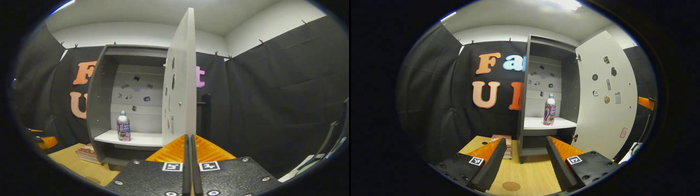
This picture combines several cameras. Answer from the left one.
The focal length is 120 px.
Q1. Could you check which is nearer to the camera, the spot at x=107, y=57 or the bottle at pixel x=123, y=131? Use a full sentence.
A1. For the spot at x=107, y=57 versus the bottle at pixel x=123, y=131, closer to the camera is the bottle at pixel x=123, y=131.

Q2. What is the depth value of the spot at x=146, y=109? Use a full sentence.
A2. The distance from the camera to the spot at x=146, y=109 is 90.1 cm.

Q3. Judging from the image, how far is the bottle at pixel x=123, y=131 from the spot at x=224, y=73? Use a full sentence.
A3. Measured in 3D, the distance from the bottle at pixel x=123, y=131 to the spot at x=224, y=73 is 119.6 cm.

